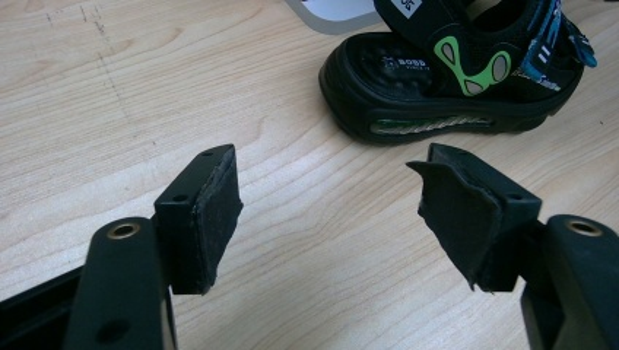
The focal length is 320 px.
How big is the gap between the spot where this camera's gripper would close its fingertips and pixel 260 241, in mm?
69

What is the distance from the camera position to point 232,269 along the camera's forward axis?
0.15 m

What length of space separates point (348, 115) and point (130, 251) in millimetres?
138

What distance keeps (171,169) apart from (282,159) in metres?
0.06

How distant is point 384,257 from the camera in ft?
0.53

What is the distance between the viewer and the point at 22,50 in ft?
0.64

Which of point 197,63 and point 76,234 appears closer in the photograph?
point 76,234

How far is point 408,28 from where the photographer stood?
0.15m

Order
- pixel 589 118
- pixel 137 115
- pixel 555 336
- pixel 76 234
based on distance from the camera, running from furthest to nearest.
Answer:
pixel 589 118 → pixel 137 115 → pixel 76 234 → pixel 555 336

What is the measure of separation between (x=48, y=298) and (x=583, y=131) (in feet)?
1.00

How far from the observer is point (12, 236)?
0.469 ft

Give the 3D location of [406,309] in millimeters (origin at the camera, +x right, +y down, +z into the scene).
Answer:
(46, 64, 151)

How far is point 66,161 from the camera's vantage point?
16.4 cm

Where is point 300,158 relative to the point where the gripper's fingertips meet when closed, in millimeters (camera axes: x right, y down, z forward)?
(-10, -5, 76)

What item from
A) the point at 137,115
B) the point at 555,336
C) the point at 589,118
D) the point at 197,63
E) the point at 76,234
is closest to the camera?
the point at 555,336

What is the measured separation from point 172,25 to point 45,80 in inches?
3.39

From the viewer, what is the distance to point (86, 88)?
0.615 ft

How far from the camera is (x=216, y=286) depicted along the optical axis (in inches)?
5.69

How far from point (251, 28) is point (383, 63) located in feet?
0.36

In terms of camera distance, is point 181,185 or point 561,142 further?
point 561,142

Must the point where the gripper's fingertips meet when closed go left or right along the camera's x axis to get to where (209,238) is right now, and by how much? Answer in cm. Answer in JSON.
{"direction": "left", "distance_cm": 2.9}

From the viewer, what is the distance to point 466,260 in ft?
0.28

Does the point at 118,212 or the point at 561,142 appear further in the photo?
the point at 561,142

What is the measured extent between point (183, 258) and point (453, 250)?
0.07 metres

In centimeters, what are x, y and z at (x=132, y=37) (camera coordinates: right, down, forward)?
(-12.0, -9.3, 21.2)

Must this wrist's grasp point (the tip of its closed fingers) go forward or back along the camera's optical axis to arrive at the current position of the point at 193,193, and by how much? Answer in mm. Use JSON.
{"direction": "back", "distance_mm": 33}

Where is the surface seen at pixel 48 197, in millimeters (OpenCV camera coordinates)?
(-127, 11, 154)
